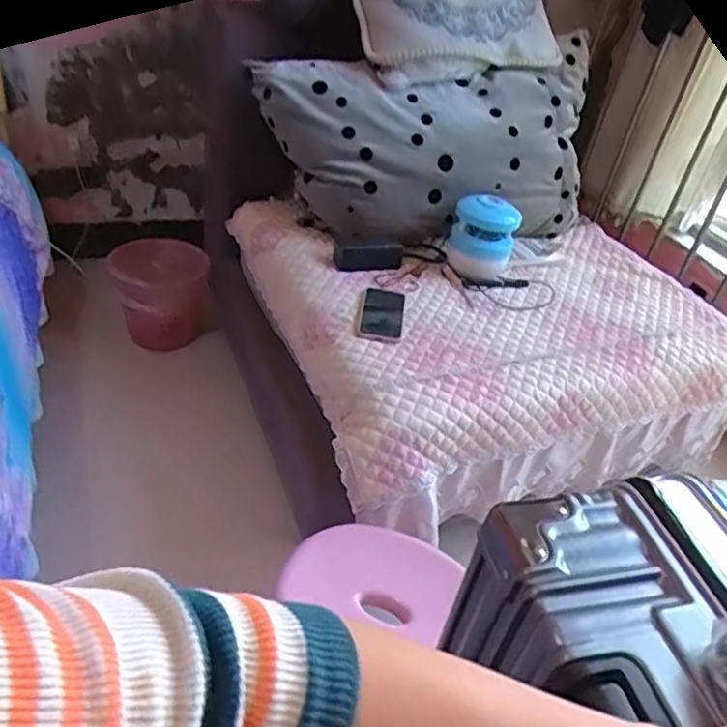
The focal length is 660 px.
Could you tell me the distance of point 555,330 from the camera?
3.895 ft

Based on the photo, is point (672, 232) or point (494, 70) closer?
point (494, 70)

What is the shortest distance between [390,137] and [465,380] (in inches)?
21.47

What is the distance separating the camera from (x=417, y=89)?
1263 millimetres

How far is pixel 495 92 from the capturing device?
1330 millimetres

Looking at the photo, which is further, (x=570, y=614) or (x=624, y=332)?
(x=624, y=332)

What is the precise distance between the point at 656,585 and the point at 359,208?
3.196 ft

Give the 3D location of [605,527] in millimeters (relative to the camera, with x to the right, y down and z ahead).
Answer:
(166, 113, 455)

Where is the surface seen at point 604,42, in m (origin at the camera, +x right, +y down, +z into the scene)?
(0.680, -0.907, 1.868)

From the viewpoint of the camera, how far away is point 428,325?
1146mm

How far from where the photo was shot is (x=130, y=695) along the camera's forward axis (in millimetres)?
230

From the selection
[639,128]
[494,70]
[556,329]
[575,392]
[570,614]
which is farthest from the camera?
[639,128]

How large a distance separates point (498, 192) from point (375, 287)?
0.33m

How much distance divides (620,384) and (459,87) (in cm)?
65.8

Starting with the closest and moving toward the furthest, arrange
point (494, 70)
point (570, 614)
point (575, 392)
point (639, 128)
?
point (570, 614) < point (575, 392) < point (494, 70) < point (639, 128)

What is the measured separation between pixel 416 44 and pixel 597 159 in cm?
104.7

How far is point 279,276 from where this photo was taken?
1.23 meters

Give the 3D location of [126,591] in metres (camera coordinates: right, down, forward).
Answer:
(-0.097, 0.093, 0.270)

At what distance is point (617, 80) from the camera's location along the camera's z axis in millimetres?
1919

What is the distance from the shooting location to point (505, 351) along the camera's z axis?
1.11m

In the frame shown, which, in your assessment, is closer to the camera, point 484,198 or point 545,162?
point 484,198

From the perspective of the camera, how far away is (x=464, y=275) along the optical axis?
1.26 metres

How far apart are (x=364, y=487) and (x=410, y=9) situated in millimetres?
888
